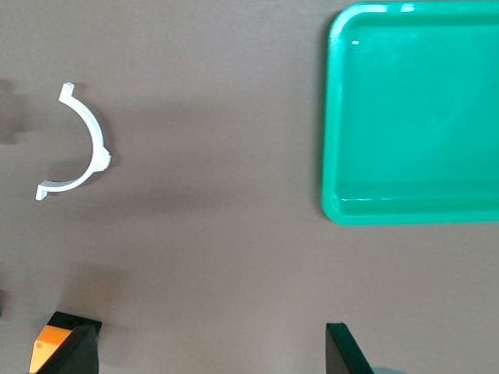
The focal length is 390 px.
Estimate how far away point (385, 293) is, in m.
0.568
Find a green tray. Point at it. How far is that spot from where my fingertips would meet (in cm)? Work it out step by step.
Where the fingertips would meet: at (211, 331), depth: about 16.4 cm
Green tray: at (441, 127), depth: about 49.3 cm
Ahead = object depth - fingertip depth = 49.3 - 16.4 = 32.9 cm
Right of the fingertips: about 27.1 cm
Down from the fingertips: about -13.9 cm
Total distance = sqrt(ahead^2 + right^2 + down^2) = sqrt(32.9^2 + 27.1^2 + (-13.9)^2) = 44.8 cm
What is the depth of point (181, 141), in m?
0.489
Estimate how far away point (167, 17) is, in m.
0.443
